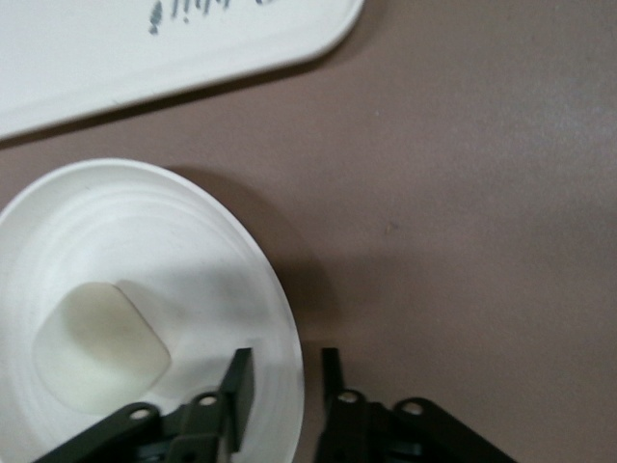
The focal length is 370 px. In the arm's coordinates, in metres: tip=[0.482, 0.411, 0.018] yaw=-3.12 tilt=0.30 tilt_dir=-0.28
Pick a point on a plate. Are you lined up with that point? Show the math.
Plate: pixel (120, 222)
Spot straight below the gripper: (294, 359)
Gap right in the image ≈ -0.099 m
Gap up in the image ≈ 0.066 m
Image right, in the arm's axes = (cos(yaw), sin(yaw)) = (cos(-3.12), sin(-3.12)) = (-1.000, -0.022)
Image up, in the arm's axes = (-sin(yaw), cos(yaw)) = (0.022, -1.000)
Move = gap right * image right + gap up * image up = -0.099 * (-1.000, -0.022) + 0.066 * (0.022, -1.000) = (0.100, -0.064) m
New position = tip + move = (0.482, 0.411) + (0.100, -0.064) = (0.582, 0.347) m
Length of the move = sqrt(0.100^2 + (-0.064)^2) = 0.119 m
Lined up (within 0.02 m)? 0.119 >= 0.02, so no
